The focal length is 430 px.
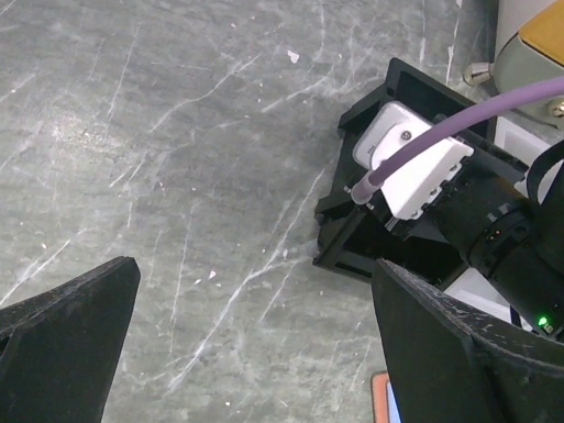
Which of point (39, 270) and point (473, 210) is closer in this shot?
point (473, 210)

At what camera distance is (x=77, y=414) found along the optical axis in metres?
0.10

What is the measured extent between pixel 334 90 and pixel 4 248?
12.46 inches

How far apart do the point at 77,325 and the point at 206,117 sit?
0.956 feet

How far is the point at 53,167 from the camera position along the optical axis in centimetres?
31.7

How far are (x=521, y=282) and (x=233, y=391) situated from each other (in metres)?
0.22

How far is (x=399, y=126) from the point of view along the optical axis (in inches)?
9.65

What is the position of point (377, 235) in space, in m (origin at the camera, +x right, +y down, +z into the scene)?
(0.077, 0.020, 0.350)

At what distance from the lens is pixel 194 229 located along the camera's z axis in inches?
13.78

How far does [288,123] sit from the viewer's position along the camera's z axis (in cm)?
40.2

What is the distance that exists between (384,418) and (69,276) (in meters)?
0.29

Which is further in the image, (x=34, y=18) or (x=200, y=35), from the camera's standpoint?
(x=200, y=35)

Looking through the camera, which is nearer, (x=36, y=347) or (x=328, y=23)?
(x=36, y=347)

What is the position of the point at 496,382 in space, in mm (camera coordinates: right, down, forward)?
(34, 28, 69)

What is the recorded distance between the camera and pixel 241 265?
360 mm

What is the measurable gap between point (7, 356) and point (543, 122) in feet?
2.02

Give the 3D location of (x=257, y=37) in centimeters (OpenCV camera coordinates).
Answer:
(-2.3, -16.3, 40.5)

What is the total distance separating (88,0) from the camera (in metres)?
0.35

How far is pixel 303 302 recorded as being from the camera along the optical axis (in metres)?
0.38

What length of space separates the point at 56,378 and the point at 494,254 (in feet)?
0.82

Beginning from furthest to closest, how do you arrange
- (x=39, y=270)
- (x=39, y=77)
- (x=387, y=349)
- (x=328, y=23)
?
(x=328, y=23) → (x=39, y=77) → (x=39, y=270) → (x=387, y=349)

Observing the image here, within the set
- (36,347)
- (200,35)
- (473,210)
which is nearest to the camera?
(36,347)

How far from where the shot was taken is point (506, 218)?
26.6 cm
